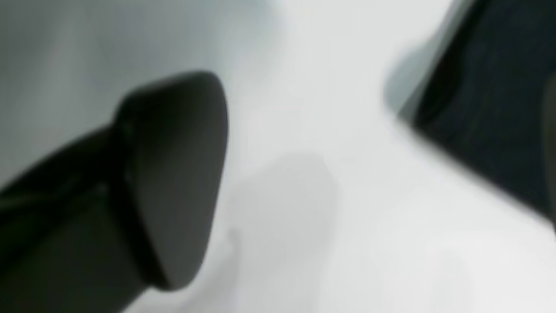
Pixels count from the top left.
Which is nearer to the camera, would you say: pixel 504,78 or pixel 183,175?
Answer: Pixel 183,175.
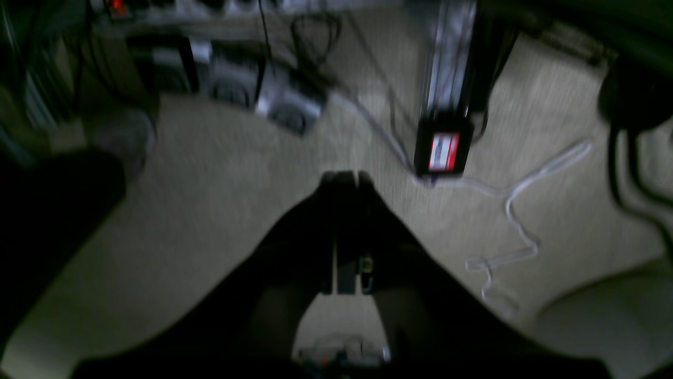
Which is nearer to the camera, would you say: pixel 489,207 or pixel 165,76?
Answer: Pixel 165,76.
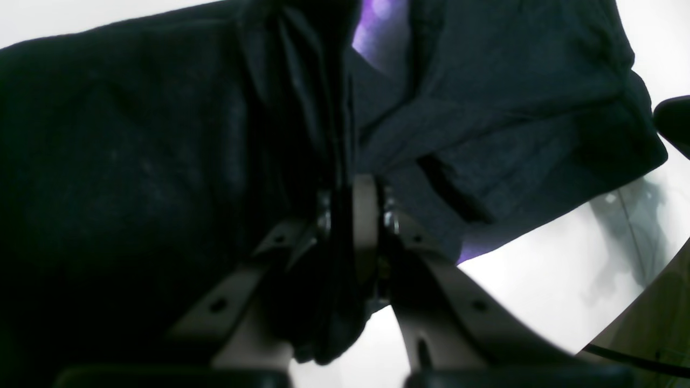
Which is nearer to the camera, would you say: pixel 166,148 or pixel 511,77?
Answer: Pixel 166,148.
